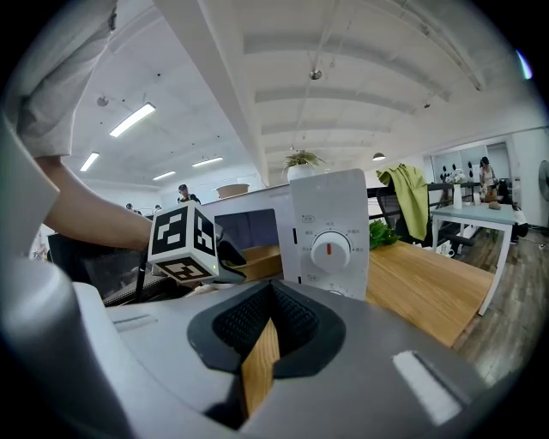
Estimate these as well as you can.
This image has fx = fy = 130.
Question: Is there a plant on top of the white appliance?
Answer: Yes, a potted one.

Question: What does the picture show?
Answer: A fisheye view past dark gripper fingers shows a white appliance with a dial on a wooden table, a person's arm beside a cube with black-and-white markers, and an office-like room behind.

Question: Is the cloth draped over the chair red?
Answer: No, it's yellow-green.

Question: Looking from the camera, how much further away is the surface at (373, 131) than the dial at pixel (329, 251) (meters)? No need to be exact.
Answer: 3.8 m

